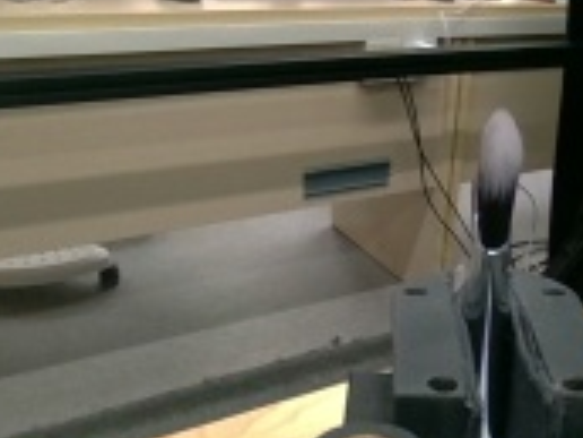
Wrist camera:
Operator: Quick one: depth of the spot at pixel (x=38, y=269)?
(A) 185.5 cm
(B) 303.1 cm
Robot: A
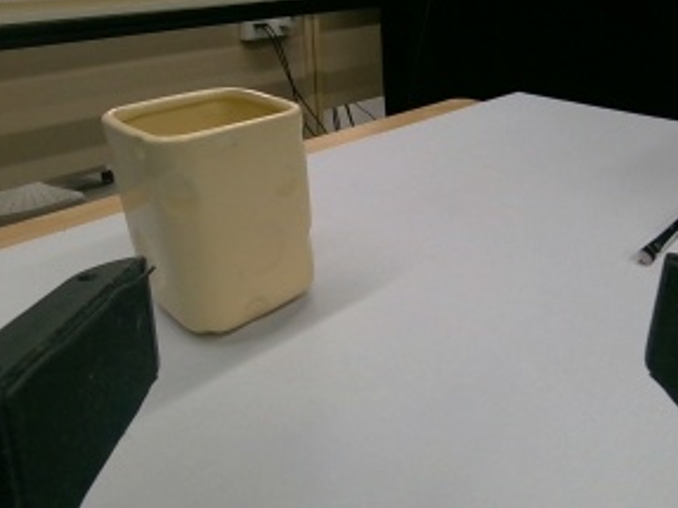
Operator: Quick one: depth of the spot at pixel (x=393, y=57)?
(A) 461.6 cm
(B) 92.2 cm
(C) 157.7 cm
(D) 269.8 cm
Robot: C
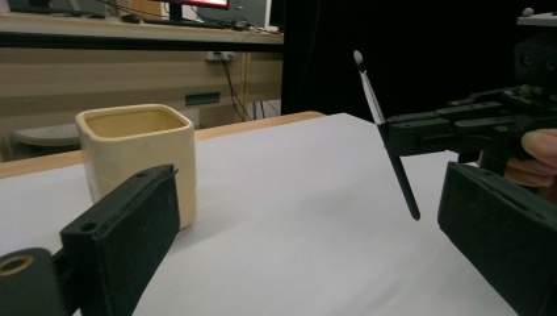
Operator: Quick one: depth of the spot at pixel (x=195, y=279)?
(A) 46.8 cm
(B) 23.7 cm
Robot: B
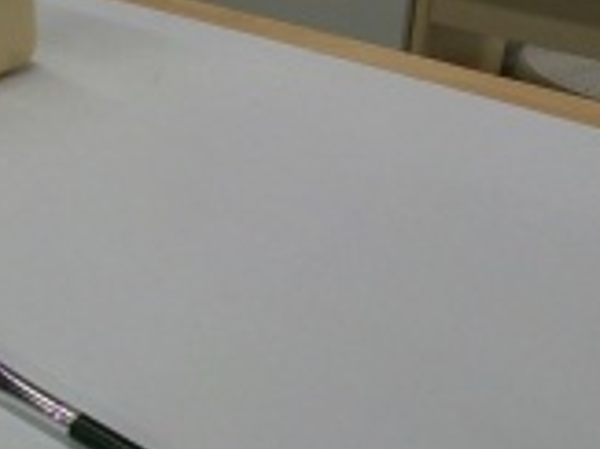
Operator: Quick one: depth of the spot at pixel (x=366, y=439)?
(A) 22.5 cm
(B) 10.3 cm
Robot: A
